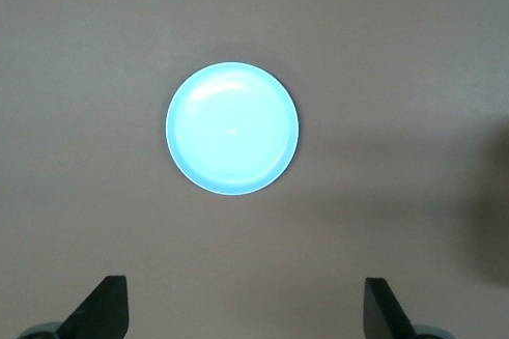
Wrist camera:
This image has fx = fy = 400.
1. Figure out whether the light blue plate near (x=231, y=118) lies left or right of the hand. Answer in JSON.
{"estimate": "left"}
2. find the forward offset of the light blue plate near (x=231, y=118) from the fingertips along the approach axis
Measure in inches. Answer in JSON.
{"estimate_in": 16.5}
